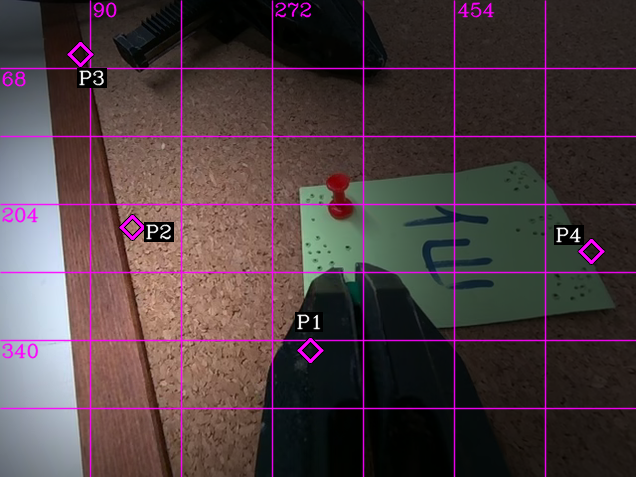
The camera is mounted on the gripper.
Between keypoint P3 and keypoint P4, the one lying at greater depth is keypoint P3.
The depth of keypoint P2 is 0.127 metres.
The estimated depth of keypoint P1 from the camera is 0.067 metres.
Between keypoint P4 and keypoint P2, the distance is 0.139 metres.
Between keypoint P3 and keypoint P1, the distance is 0.193 metres.
